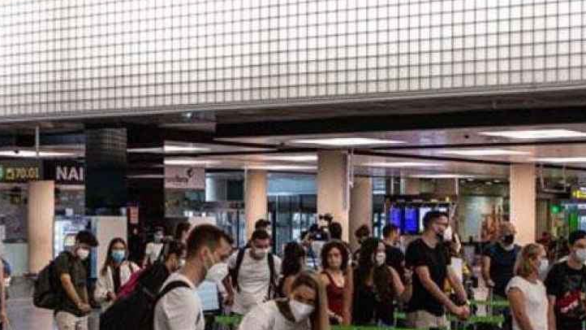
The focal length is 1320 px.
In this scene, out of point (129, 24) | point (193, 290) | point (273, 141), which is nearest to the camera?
point (193, 290)

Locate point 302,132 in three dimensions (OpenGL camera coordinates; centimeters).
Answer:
(16, 54, -2249)

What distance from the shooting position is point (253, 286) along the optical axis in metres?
12.5

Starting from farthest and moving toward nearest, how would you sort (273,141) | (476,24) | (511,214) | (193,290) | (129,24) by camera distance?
(511,214) > (273,141) > (129,24) > (476,24) > (193,290)

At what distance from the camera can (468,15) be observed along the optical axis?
16.4m

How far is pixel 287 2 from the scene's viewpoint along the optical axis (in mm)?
17950

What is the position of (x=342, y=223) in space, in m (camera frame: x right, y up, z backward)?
(0.99, -1.15, -26.06)

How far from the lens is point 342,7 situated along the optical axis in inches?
686

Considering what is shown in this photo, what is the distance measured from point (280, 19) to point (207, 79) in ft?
4.86

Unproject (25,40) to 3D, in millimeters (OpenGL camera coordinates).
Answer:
(-4196, 1949, -20764)

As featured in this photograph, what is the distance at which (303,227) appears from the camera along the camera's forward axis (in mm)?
48732

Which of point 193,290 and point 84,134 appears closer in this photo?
point 193,290

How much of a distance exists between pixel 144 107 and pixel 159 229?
1.81 m

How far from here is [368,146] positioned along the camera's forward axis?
2654 centimetres

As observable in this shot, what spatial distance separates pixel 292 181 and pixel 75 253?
114ft

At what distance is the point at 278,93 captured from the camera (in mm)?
18006

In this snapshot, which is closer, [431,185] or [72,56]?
[72,56]

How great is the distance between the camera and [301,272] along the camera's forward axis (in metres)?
6.53

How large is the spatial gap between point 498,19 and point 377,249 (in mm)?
5236

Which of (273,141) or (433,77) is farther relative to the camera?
(273,141)

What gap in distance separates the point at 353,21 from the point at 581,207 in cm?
3929

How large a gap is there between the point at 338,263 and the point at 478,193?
43364 millimetres

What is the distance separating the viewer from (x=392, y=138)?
23401 mm
